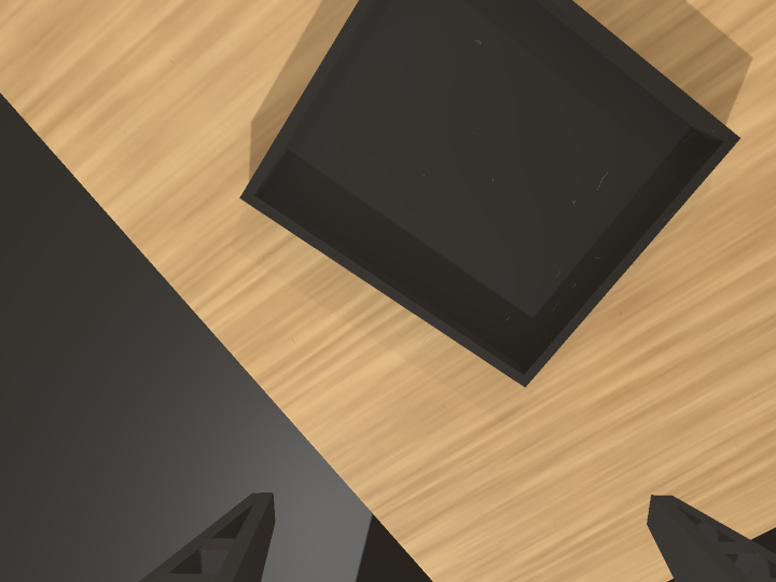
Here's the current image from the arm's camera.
[request] Is the pointing axis of your fingers within 0.02 m of the tray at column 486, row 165? Answer yes or no.
[reply] No
[request] Is the pointing axis of your fingers within 0.036 m of pixel column 428, row 373? Answer yes or no.
[reply] No
[request] Is the pointing axis of your fingers within 0.037 m of pixel column 386, row 391? Answer yes or no.
[reply] No
[request] What's the lateral misalignment of pixel column 510, row 9 relative to the jaws, in m?
[reply] Right: 0.041 m
[request] In gripper-forward terms, how far away is the tray from the tips, in m?
[reply] 0.202 m
[request] I'm the arm. In my wrist camera, how far is pixel column 510, row 9 above or below where I'm pointing, in m?
[reply] Up: 0.109 m
